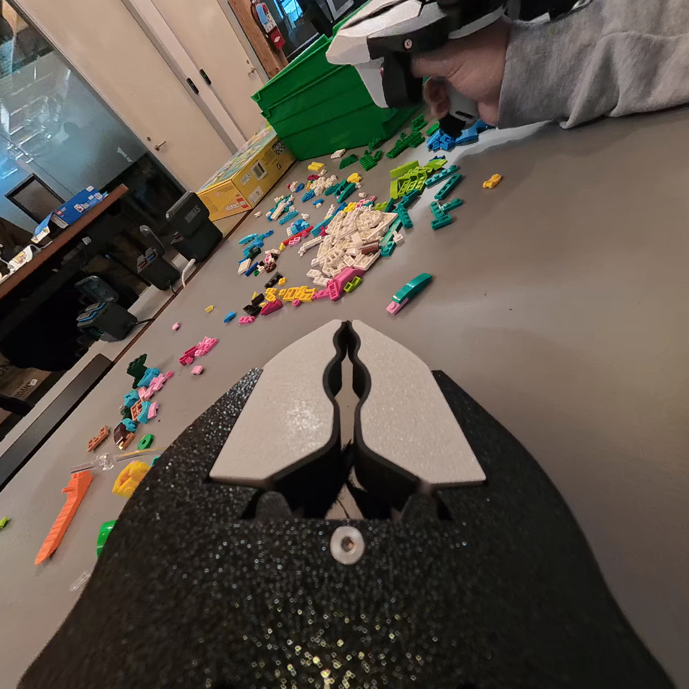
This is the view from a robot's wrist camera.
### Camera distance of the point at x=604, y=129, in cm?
It's roughly 21.9 centimetres from the lens.

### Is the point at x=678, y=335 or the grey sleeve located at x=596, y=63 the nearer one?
The point at x=678, y=335 is closest.

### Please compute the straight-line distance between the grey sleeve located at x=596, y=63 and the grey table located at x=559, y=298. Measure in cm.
About 18.1 centimetres apart.

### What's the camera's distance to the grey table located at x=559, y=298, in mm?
Depth: 159 millimetres.

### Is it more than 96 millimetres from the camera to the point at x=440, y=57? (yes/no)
yes

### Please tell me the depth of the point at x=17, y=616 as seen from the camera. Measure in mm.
Around 216 millimetres.

